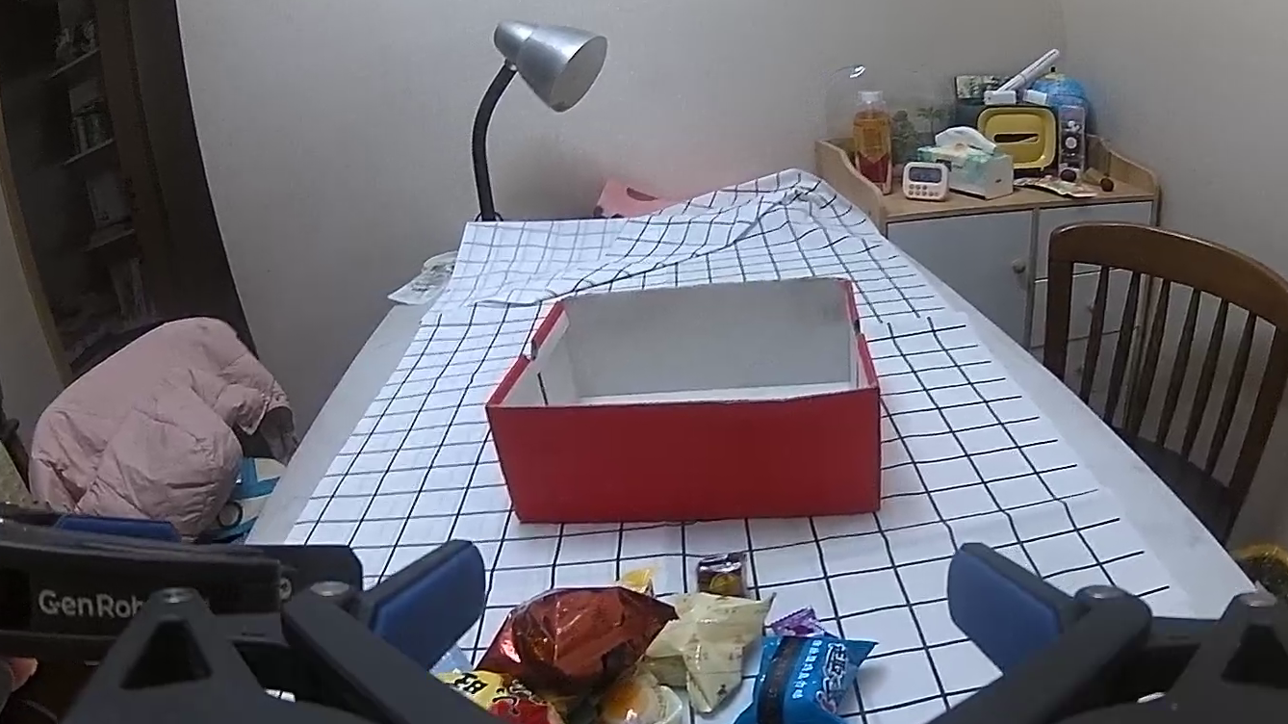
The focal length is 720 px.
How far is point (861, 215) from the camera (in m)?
1.154
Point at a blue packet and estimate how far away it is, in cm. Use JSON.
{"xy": [801, 692], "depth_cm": 34.6}
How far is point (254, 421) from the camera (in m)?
1.140
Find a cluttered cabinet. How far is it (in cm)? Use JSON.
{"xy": [992, 179], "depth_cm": 117.9}
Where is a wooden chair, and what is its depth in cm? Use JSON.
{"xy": [1169, 339], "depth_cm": 104.9}
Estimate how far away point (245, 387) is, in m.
1.129
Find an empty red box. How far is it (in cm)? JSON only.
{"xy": [691, 452], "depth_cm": 50.8}
